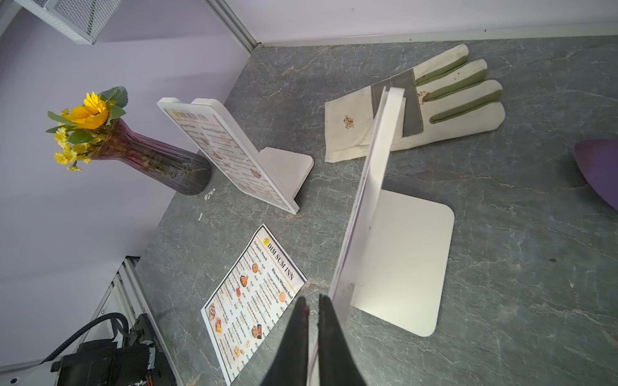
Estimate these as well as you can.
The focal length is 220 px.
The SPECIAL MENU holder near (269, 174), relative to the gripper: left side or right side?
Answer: left
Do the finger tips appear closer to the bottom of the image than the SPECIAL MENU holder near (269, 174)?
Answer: yes
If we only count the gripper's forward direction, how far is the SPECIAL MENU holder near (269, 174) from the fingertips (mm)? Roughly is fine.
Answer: 220 mm
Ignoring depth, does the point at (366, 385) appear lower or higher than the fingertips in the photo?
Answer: lower
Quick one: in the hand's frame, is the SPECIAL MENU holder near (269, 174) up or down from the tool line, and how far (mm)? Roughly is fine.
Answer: down: 34 mm
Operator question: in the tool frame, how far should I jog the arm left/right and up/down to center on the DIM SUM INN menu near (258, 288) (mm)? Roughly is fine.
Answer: left: 93 mm, down: 228 mm
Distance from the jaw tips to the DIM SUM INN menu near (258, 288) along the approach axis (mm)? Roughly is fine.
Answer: 201 mm
